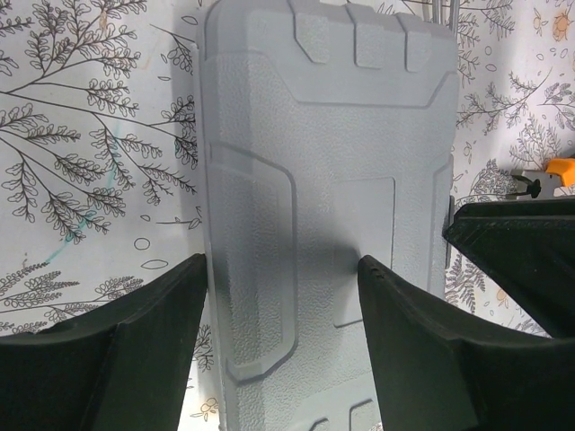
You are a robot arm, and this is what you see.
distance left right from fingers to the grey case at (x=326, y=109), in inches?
right 0.7 in
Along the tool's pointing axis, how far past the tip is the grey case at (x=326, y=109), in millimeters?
33 mm
